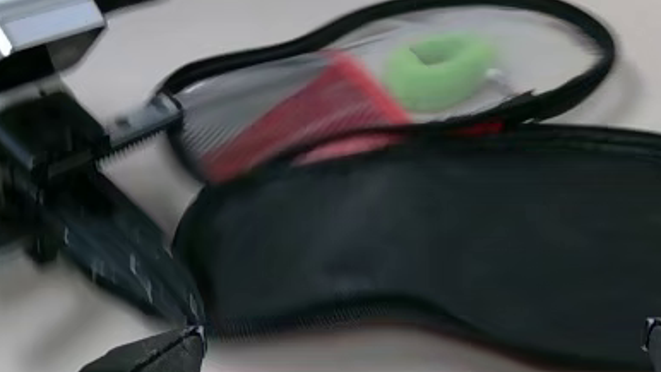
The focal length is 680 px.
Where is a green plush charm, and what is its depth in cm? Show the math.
Location: (439, 72)
Edges: (391, 91), (493, 52)
Size in pixels = √((493 - 391)² + (91 - 52)²) = 109 px
True size ≈ 6.8 cm
Depth = focal length · true size / size in pixels = 680 · 6.8 / 109 = 42.4 cm
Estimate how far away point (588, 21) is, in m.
0.463
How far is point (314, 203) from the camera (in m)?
0.315
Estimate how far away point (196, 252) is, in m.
0.296
